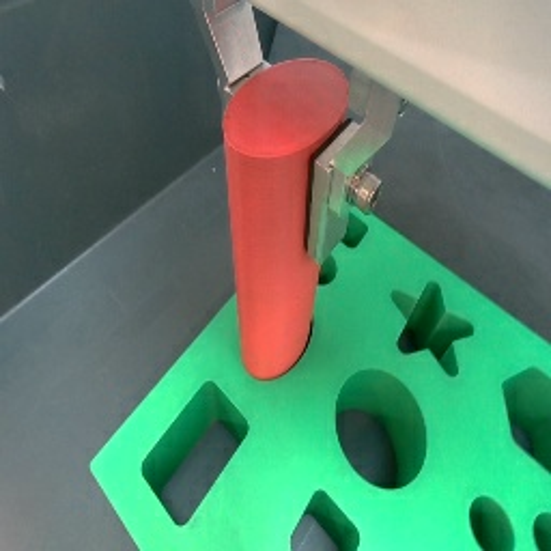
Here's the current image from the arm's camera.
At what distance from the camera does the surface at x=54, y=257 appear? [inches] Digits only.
11.5
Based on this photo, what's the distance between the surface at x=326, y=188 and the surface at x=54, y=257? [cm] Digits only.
27.4
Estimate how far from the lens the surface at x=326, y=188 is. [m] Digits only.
0.110
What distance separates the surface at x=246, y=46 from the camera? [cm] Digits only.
12.5
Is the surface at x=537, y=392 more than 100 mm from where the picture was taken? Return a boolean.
True
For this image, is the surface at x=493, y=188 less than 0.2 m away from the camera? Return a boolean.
False
